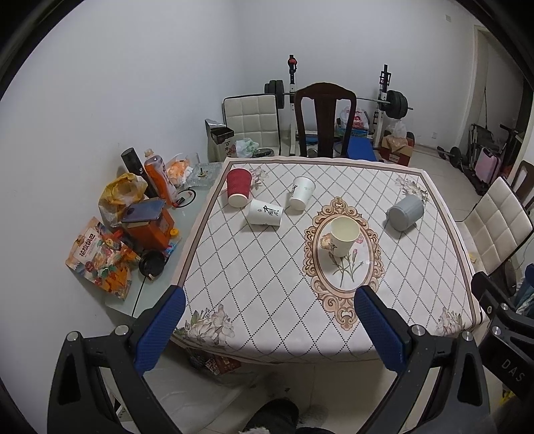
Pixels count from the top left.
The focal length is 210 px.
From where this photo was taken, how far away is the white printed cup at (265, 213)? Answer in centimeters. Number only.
54.2

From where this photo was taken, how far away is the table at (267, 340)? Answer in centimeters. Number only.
38.3

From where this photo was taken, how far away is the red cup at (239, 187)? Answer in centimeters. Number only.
61.3

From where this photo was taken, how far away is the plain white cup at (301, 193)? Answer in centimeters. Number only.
58.0

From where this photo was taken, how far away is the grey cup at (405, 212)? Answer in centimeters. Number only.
47.2

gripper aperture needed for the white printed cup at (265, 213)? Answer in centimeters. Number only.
6.2

